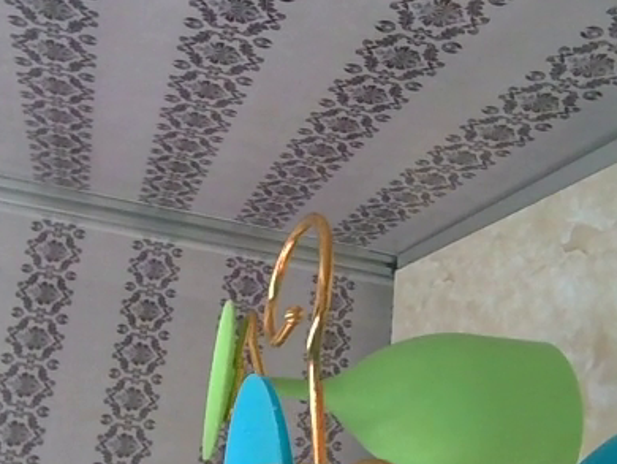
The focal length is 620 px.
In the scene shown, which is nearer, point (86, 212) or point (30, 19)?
point (30, 19)

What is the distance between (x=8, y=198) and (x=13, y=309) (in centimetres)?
14.7

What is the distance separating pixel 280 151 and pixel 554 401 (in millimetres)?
444

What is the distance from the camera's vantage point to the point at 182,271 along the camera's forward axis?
874 millimetres

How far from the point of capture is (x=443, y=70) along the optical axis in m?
0.515

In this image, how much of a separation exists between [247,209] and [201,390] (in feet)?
0.834

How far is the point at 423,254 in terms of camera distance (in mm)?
868

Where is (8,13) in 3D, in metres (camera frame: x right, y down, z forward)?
(-0.239, -0.174, 0.493)

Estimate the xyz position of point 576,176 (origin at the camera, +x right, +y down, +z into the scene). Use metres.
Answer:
(0.253, -0.052, 0.602)

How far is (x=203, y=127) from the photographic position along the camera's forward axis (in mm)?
640

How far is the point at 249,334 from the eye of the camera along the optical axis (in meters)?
0.266

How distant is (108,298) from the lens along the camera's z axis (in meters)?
0.828

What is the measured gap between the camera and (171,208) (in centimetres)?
85.8

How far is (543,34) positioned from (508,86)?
0.223 feet

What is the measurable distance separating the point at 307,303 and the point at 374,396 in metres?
0.641

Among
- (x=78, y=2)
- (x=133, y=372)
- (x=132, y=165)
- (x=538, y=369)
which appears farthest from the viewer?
(x=133, y=372)

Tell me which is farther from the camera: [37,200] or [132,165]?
[37,200]

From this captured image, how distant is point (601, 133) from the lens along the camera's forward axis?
0.573 m

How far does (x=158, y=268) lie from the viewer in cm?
86.4

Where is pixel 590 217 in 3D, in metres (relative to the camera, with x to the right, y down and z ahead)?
(0.248, -0.012, 0.557)

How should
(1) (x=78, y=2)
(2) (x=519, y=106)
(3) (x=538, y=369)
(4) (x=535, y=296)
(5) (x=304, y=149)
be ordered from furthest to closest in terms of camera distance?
(5) (x=304, y=149) → (4) (x=535, y=296) → (2) (x=519, y=106) → (1) (x=78, y=2) → (3) (x=538, y=369)

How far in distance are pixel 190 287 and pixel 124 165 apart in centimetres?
21.2

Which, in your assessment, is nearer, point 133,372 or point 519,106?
point 519,106
